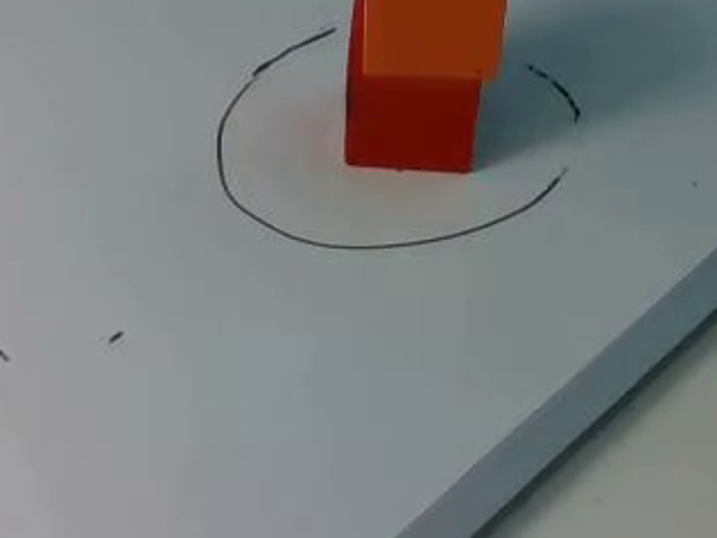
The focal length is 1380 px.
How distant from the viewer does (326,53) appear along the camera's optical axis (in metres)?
0.593

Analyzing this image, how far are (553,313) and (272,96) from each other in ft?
0.515

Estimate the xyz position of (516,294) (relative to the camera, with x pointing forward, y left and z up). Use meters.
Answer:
(0.504, -0.058, -0.010)

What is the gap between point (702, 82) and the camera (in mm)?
583

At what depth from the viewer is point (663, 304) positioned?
502 mm

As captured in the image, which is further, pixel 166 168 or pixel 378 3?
pixel 166 168

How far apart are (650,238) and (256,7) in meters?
0.208

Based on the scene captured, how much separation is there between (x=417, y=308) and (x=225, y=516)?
0.106 metres

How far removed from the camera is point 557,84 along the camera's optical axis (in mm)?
581

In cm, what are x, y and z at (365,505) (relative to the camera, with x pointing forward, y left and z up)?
(44.6, -0.2, -7.6)

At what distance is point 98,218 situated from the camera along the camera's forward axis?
0.529 meters

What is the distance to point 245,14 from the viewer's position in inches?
24.07

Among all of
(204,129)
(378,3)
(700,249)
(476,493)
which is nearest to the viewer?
(476,493)

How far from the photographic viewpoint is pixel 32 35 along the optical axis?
1.981 ft

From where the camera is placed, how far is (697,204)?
1.758ft

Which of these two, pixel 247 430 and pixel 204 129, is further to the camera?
pixel 204 129

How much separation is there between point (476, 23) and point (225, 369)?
0.149 meters

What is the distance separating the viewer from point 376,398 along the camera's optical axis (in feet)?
1.553

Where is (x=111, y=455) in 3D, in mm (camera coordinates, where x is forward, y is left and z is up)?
(460, 81, -61)

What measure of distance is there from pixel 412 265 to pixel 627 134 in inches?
4.53

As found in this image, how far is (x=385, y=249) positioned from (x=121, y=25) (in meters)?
0.173

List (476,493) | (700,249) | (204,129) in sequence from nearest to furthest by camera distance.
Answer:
1. (476,493)
2. (700,249)
3. (204,129)

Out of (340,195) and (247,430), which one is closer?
(247,430)
